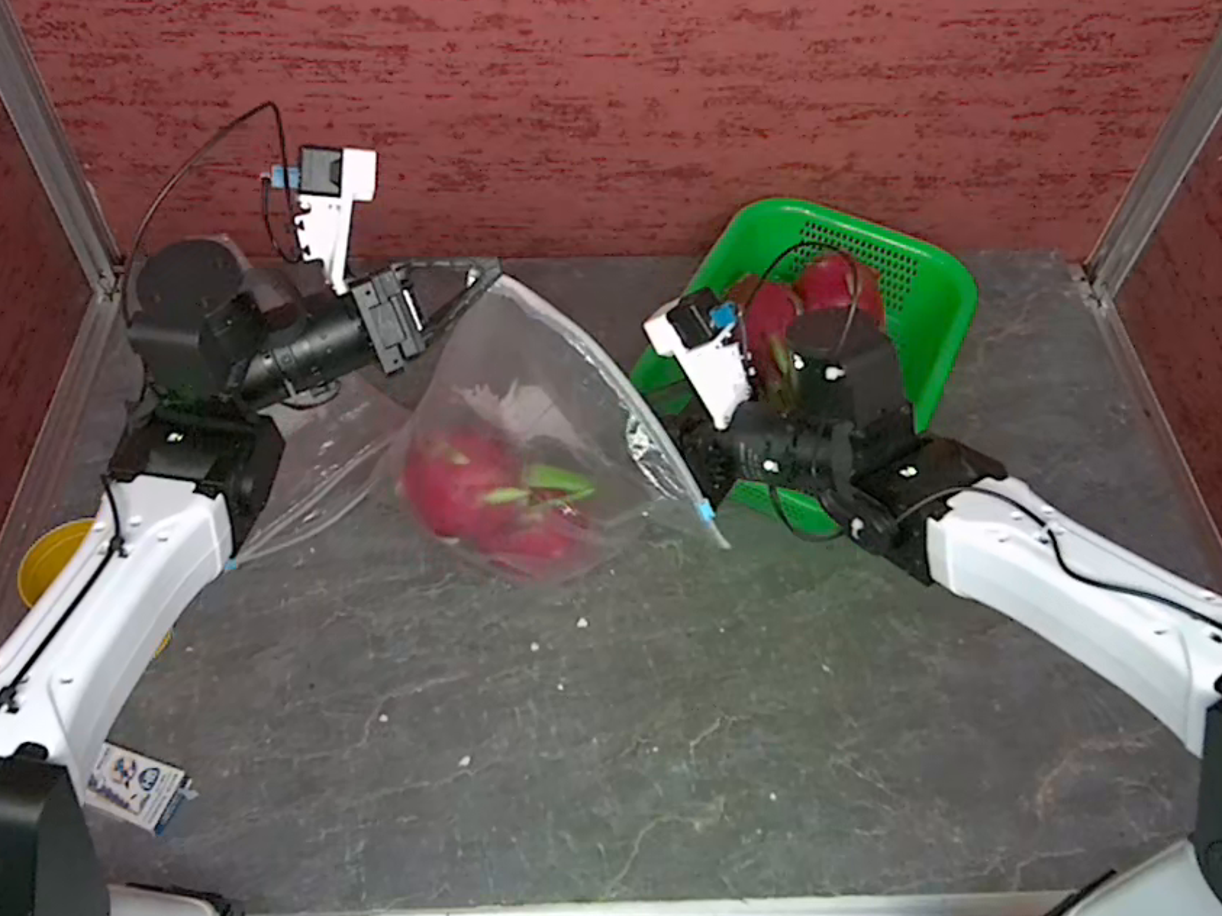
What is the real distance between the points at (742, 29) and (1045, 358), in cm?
50.1
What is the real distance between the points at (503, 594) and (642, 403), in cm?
32.7
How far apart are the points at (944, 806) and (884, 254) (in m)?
0.565
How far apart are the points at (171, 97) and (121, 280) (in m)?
0.267
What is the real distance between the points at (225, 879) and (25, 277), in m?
0.639
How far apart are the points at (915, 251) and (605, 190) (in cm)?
34.5
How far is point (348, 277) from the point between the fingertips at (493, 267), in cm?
10.3
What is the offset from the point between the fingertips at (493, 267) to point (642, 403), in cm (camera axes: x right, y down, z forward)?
10.2, 9.2, 2.4
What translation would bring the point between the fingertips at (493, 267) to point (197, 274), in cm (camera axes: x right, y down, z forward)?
-15.6, 1.5, -12.1
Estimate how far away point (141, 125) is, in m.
1.121
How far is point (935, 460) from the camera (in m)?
0.642
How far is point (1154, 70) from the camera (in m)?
1.063
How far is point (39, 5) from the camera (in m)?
1.010
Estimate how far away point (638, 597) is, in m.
0.967
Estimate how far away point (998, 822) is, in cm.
84.7
